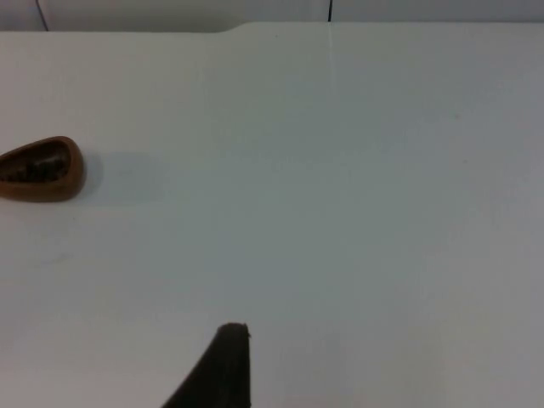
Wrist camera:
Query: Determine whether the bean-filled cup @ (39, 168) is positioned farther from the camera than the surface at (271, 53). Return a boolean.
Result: false
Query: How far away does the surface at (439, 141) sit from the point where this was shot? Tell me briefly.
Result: Roughly 57.3 cm.
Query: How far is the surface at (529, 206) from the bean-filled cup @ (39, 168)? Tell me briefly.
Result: Roughly 49.2 cm in a straight line.
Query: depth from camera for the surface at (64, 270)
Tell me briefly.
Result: That's 46.1 cm.
